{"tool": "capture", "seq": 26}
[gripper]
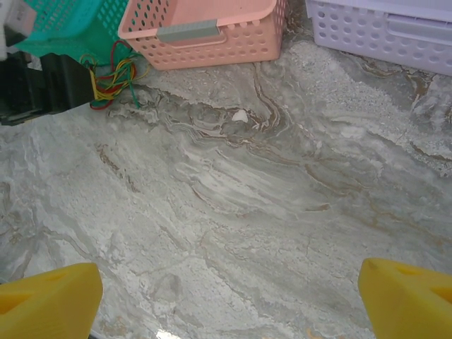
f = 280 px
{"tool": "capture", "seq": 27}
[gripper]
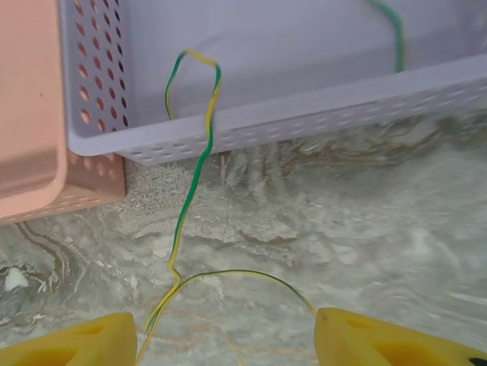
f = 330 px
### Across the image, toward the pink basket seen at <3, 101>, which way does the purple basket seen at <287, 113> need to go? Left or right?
left

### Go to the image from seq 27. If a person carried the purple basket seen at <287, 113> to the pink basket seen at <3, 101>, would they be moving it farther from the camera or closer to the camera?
farther

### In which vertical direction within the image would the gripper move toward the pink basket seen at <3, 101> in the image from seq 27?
up

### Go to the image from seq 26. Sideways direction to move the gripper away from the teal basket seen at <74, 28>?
right

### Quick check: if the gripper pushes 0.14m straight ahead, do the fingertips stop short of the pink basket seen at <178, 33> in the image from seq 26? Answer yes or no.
yes

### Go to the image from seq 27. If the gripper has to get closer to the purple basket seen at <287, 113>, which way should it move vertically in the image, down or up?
up

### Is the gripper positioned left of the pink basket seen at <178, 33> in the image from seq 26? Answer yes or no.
no

